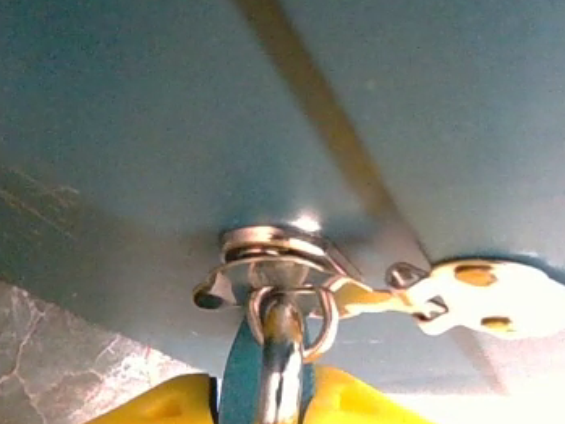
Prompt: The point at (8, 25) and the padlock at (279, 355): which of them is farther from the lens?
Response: padlock at (279, 355)

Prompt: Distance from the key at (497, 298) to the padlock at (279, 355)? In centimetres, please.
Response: 2.6

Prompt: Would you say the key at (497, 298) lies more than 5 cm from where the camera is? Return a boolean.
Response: True

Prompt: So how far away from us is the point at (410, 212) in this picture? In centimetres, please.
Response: 6.4

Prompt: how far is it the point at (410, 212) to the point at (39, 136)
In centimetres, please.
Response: 3.6

